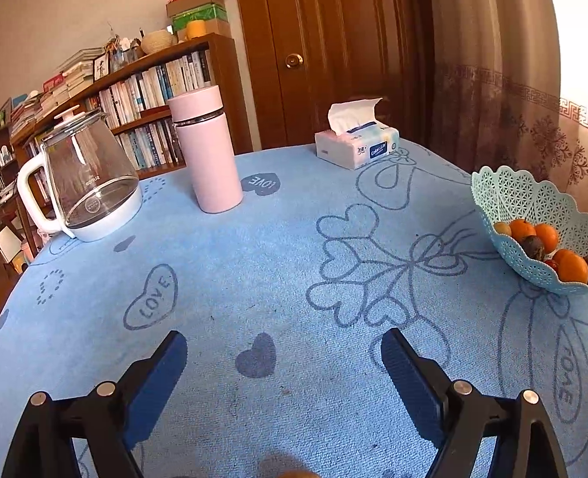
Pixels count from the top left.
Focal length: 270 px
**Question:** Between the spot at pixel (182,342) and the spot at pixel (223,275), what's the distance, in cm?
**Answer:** 14.8 cm

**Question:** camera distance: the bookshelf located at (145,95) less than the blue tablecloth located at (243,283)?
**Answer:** No

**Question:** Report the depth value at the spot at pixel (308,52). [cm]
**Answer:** 94.8 cm

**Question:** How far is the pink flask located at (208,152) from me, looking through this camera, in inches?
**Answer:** 11.8 in

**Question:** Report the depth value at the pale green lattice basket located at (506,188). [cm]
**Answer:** 27.7 cm

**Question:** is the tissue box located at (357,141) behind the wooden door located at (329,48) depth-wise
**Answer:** No

